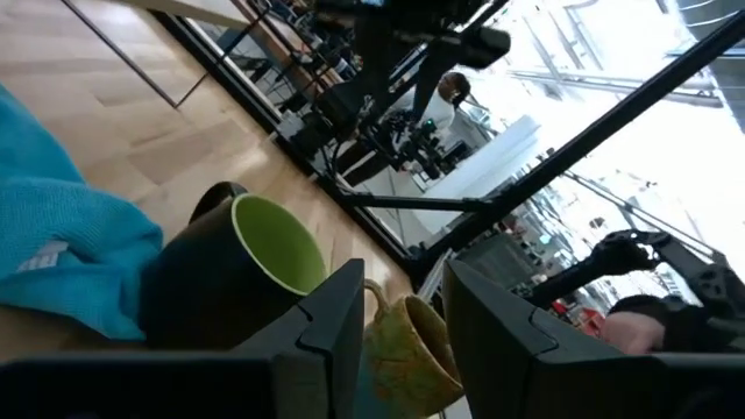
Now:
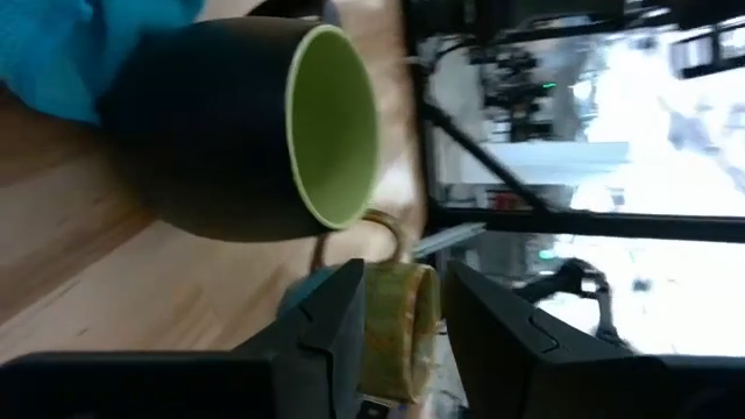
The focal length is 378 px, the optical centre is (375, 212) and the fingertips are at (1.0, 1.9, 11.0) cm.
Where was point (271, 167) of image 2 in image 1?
[252, 288]
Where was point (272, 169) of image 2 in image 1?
[253, 288]
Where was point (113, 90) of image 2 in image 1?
[143, 310]
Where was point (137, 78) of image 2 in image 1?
[153, 295]
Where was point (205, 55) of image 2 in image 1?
[185, 257]
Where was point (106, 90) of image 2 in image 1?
[138, 312]
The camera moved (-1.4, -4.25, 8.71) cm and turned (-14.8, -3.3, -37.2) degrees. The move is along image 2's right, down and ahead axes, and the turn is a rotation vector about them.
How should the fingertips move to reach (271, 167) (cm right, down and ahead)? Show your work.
Match in image 1: (252, 288)
Lens distortion: small
Corrected for the turn = (252, 288) rotated by (14.8, 3.3, 37.2) degrees = (283, 114)
Parallax in y = 114 - 167 = -53 px
Pixels from centre = 114 - 212 = -98 px
Depth = (focal length * move down - pixels from centre * move ahead) / parallax = (378 * (-4.25) - (-98) * 8.71) / (-53) = (-1606.5 - (-853.58)) / (-53) = -752.92 / (-53) = 14.2 cm
Right of the camera = (x - centre x) * depth / focal length = (271 - 375) * 14.2 / 378 = -3.9 cm
Down from the camera = (y - centre y) * depth / focal length = (167 - 212) * 14.2 / 378 = -1.7 cm
From the fingertips = (right, down, depth) - fingertips = (-3.9, -1.7, 14.2) - (1.0, 1.9, 11.0) = (-4.9, -3.6, 3.2) cm
If I closed now, would that point be between the fingertips? no
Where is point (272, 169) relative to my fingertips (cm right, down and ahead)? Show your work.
Match in image 1: (253, 288)
Lens distortion: small
Corrected for the turn = (253, 288) rotated by (14.8, 3.3, 37.2) degrees = (284, 114)
Parallax in y = 114 - 169 = -55 px
Pixels from centre = 114 - 212 = -98 px
Depth = (focal length * move down - pixels from centre * move ahead) / parallax = (378 * (-4.25) - (-98) * 8.71) / (-55) = (-1606.5 - (-853.58)) / (-55) = -752.92 / (-55) = 13.7 cm
Right of the camera = (x - centre x) * depth / focal length = (272 - 375) * 13.7 / 378 = -3.7 cm
Down from the camera = (y - centre y) * depth / focal length = (169 - 212) * 13.7 / 378 = -1.6 cm
From the fingertips = (right, down, depth) - fingertips = (-3.7, -1.6, 13.7) - (1.0, 1.9, 11.0) = (-4.7, -3.5, 2.7) cm
If I closed now, would that point be between the fingertips? no
